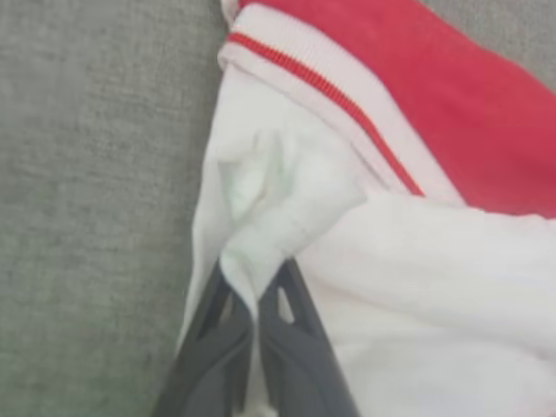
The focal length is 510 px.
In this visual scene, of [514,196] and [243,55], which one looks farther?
[514,196]

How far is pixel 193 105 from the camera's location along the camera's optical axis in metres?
0.139

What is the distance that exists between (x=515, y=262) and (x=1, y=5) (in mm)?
155

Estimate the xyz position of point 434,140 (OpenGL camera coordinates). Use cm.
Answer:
(5.0, 2.2, -16.3)

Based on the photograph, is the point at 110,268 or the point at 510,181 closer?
the point at 110,268

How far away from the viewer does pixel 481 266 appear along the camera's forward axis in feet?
0.479

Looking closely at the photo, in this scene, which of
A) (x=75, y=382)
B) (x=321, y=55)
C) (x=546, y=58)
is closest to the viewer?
(x=75, y=382)

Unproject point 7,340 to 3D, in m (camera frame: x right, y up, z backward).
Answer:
(-0.060, -0.029, -0.113)

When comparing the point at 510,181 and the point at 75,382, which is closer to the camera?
the point at 75,382

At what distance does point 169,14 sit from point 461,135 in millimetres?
98

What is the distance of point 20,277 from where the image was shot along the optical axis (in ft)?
0.380

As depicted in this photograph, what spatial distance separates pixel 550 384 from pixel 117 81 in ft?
0.523

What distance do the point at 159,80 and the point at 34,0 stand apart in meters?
0.036

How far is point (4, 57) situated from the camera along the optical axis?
0.123m

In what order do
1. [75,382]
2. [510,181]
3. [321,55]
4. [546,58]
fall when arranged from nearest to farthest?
[75,382] < [321,55] < [510,181] < [546,58]

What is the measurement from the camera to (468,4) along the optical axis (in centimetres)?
19.0

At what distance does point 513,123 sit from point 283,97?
0.283 ft

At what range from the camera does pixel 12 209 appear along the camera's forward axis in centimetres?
11.7

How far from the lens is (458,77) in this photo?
164 mm

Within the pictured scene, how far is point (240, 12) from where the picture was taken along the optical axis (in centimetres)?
13.7

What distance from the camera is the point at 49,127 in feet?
0.406

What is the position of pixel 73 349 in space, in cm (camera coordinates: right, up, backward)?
(-4.8, -3.3, -11.8)
